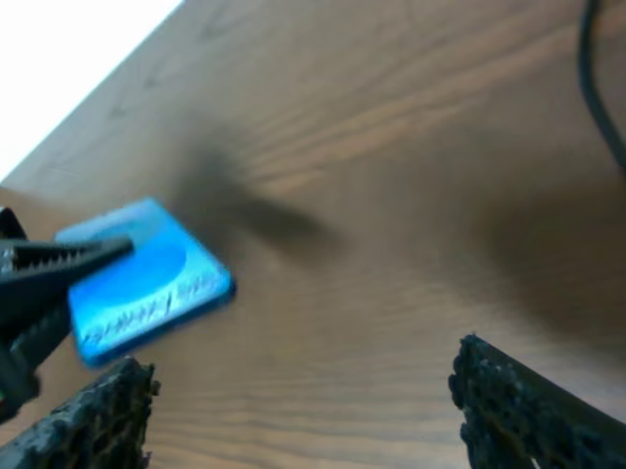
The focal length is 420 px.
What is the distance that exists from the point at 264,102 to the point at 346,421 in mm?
258

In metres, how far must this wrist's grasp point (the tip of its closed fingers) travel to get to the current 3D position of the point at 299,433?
0.168

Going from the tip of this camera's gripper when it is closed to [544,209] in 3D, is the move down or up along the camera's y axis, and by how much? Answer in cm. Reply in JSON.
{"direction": "up", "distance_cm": 4.6}

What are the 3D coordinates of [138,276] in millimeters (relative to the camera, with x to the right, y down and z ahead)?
(-93, 23, 221)

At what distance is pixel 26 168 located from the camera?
29.00 inches

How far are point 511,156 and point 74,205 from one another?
1.741ft

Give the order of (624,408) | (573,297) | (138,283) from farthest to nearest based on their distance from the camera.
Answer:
(138,283) → (573,297) → (624,408)

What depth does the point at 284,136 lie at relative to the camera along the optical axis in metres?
0.329

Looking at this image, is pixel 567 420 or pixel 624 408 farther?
pixel 624 408

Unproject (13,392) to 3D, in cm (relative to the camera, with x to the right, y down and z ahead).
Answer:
(-14.7, 7.8, 19.8)

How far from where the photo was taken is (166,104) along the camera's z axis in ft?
1.535

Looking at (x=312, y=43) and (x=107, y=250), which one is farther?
(x=312, y=43)

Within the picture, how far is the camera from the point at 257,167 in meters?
0.338

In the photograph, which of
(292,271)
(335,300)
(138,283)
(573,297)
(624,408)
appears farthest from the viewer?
(292,271)

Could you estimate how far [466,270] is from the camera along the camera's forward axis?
215 mm

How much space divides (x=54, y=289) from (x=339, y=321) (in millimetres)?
156

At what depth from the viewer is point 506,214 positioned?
0.212m

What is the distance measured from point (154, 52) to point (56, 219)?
0.875 ft

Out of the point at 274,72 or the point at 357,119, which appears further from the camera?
the point at 274,72

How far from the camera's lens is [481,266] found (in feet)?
0.693

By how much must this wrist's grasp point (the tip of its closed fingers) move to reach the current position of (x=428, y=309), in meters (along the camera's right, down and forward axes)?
(0.065, 0.004, 0.126)

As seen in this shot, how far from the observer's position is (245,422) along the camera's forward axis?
26.8 cm

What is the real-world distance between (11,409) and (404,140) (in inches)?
10.18

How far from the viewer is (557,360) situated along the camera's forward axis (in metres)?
0.182

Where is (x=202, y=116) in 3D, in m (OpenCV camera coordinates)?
(-0.110, -0.117, 0.412)

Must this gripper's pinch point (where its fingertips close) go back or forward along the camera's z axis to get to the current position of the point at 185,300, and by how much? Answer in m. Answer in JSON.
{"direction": "forward", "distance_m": 0.106}

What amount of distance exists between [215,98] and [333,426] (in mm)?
316
